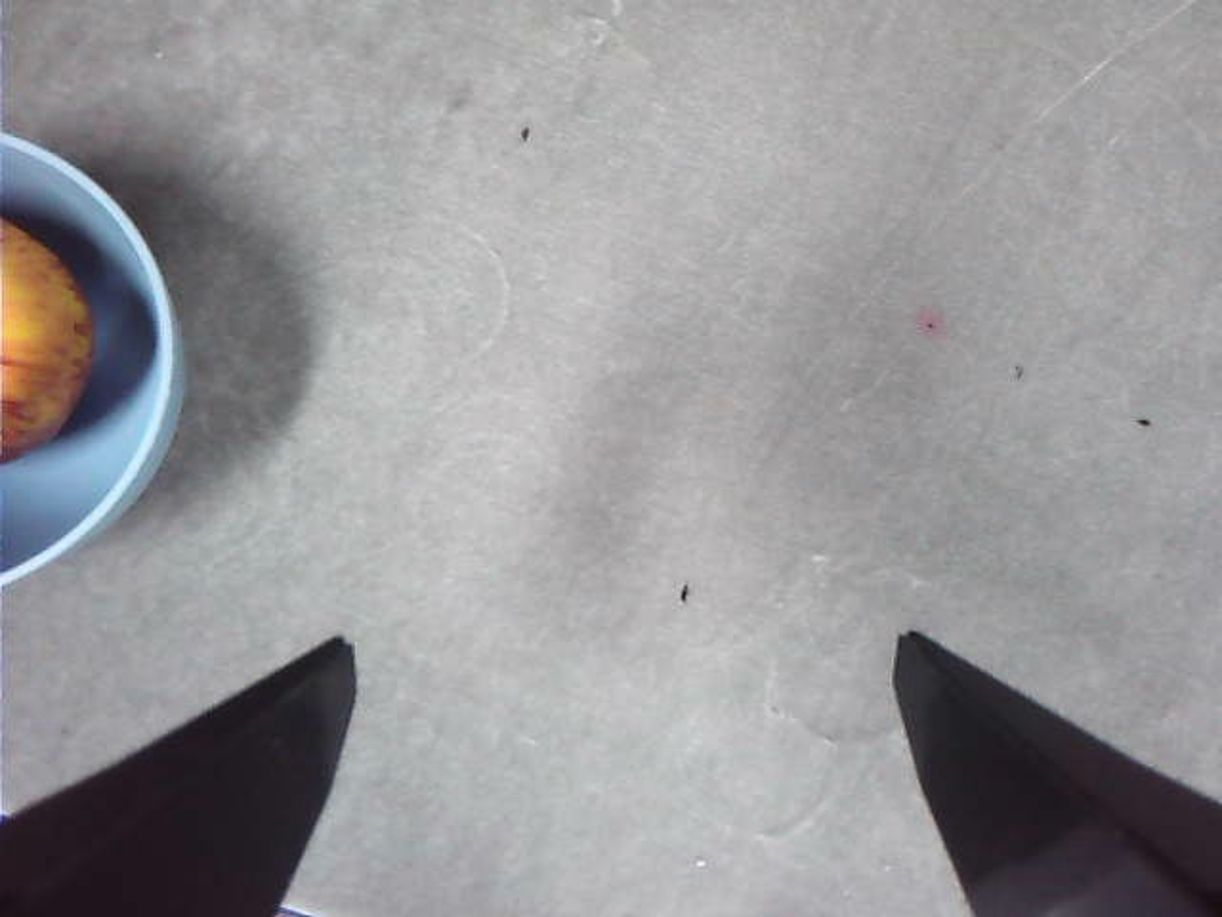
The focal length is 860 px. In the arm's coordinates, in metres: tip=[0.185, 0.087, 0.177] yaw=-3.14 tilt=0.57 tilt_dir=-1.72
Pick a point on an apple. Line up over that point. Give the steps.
Apple: pixel (44, 310)
Spot straight below the gripper: (576, 638)
Error right in the picture ≈ -0.140 m
Error up in the picture ≈ 0.080 m
Picture right, in the arm's axes = (cos(yaw), sin(yaw)) = (cos(-3.14), sin(-3.14)) = (-1.000, -0.002)
Picture up, in the arm's axes = (-sin(yaw), cos(yaw)) = (0.002, -1.000)
Move = error right × picture right + error up × picture up = -0.140 × (-1.000, -0.002) + 0.080 × (0.002, -1.000) = (0.140, -0.080) m
Target = tip + move = (0.185, 0.087) + (0.140, -0.080) = (0.325, 0.007) m
Distance to move = √(0.140² + (-0.080)²) = 0.161 m
Already lined up (within 0.02 m)? 0.161 ≥ 0.02, so no
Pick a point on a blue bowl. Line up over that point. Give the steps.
Blue bowl: pixel (73, 486)
Spot straight below the gripper: (576, 638)
Error right in the picture ≈ -0.146 m
Error up in the picture ≈ 0.041 m
Picture right, in the arm's axes = (cos(yaw), sin(yaw)) = (cos(-3.14), sin(-3.14)) = (-1.000, -0.002)
Picture up, in the arm's axes = (-sin(yaw), cos(yaw)) = (0.002, -1.000)
Move = error right × picture right + error up × picture up = -0.146 × (-1.000, -0.002) + 0.041 × (0.002, -1.000) = (0.146, -0.041) m
Target = tip + move = (0.185, 0.087) + (0.146, -0.041) = (0.331, 0.046) m
Distance to move = √(0.146² + (-0.041)²) = 0.152 m
Already lined up (within 0.02 m)? 0.152 ≥ 0.02, so no
